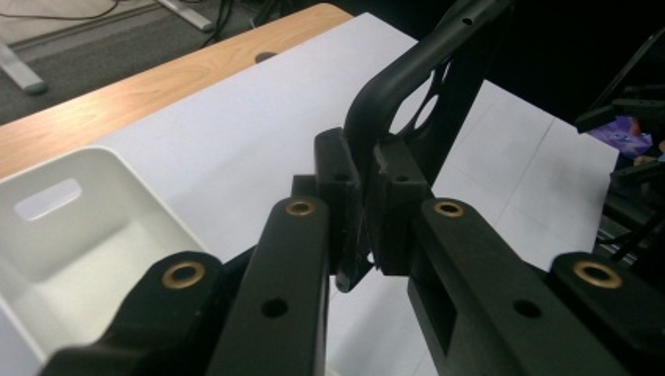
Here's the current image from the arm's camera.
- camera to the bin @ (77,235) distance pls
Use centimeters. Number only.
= 28.0
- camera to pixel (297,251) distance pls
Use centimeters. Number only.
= 6.8
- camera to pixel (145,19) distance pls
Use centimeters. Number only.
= 167.7
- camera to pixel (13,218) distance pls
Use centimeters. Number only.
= 23.3
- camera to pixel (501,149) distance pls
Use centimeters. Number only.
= 48.8
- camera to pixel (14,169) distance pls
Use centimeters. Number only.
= 35.0
